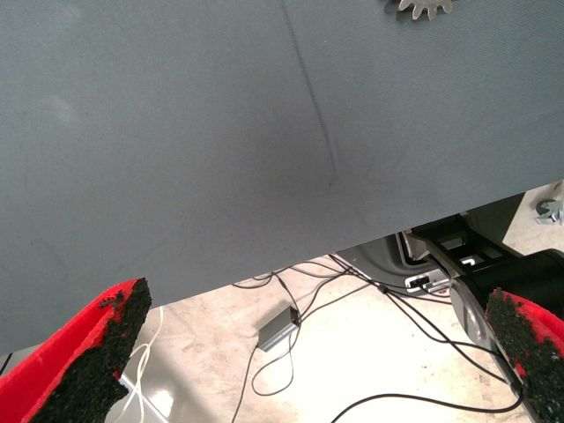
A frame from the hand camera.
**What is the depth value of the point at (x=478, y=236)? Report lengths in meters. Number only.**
0.802

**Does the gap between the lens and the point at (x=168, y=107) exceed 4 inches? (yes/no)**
yes

